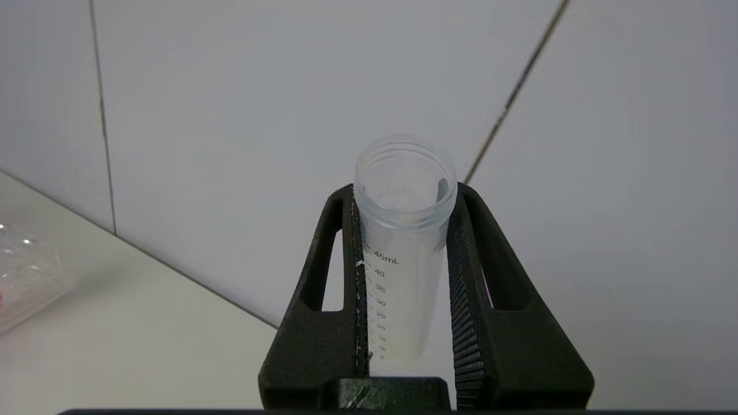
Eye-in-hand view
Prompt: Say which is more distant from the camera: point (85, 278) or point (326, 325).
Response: Point (85, 278).

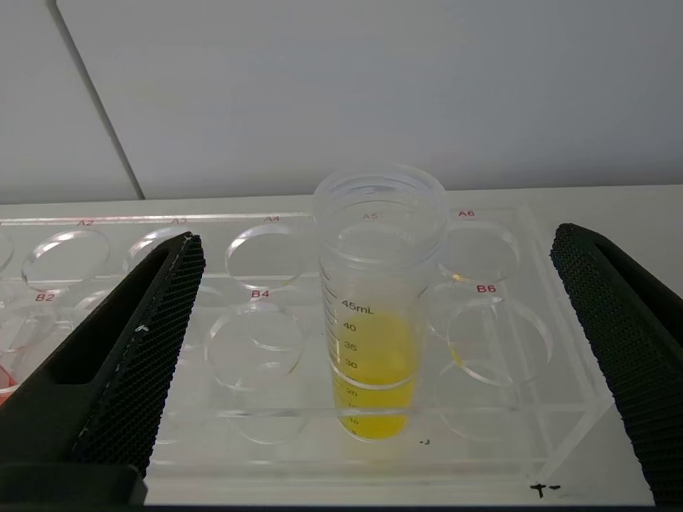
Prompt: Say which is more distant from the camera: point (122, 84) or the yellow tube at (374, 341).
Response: Point (122, 84).

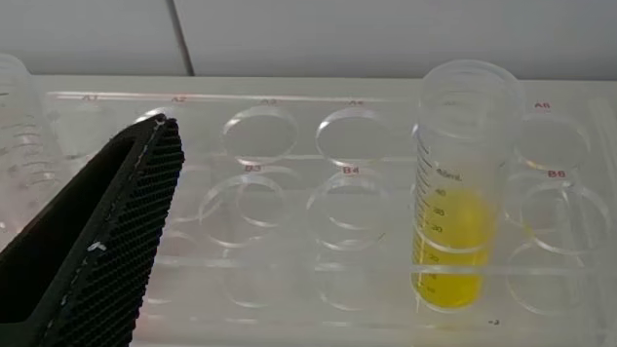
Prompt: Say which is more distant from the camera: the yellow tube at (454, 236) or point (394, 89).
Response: Point (394, 89).

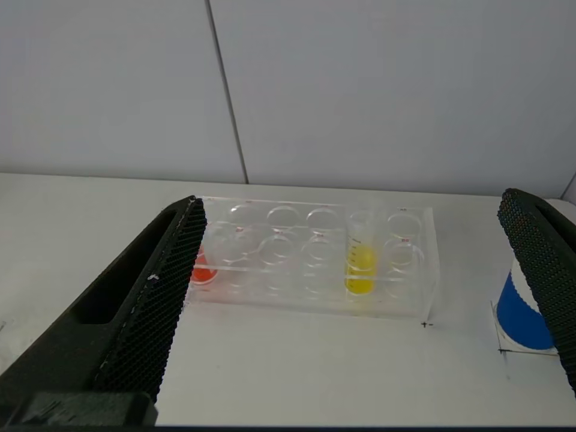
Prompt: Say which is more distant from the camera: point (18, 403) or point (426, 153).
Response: Point (426, 153).

